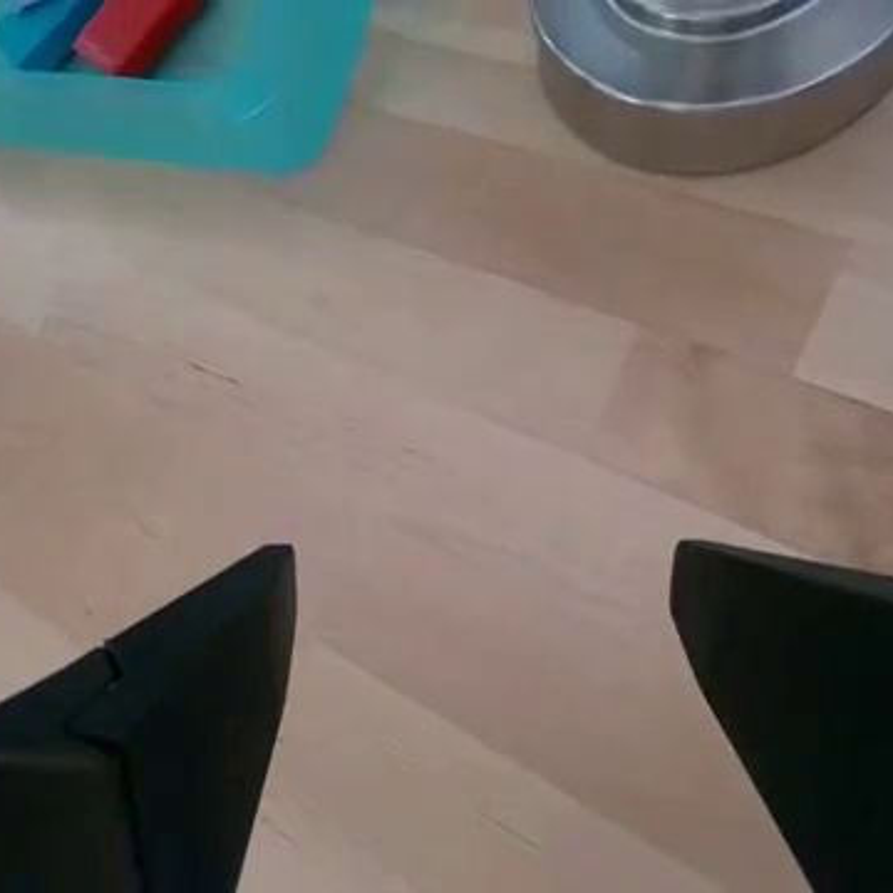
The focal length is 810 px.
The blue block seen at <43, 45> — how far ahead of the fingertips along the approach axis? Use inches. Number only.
12.5
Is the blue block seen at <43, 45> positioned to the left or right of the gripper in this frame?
left
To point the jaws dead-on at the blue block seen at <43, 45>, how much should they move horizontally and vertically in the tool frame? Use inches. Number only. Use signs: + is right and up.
[-7.3, 3.9]
